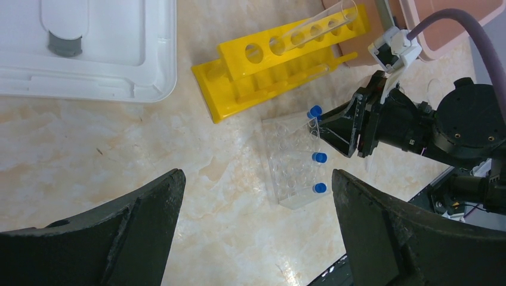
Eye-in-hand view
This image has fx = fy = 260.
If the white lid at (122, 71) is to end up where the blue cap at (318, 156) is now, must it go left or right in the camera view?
right
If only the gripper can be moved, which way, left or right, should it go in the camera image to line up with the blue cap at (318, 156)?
right
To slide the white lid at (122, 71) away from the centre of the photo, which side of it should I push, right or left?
right
